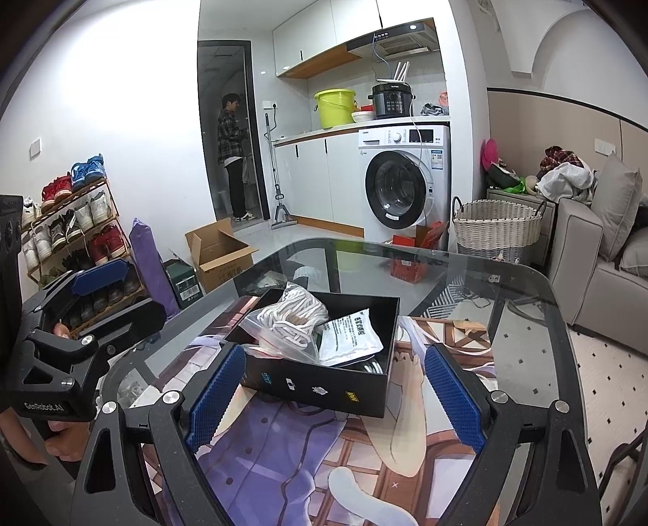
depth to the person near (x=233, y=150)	235 cm
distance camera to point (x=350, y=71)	174 cm
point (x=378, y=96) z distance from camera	127 cm
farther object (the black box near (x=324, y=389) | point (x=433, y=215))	point (x=433, y=215)
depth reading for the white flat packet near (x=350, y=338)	25 cm
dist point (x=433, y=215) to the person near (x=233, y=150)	228 cm
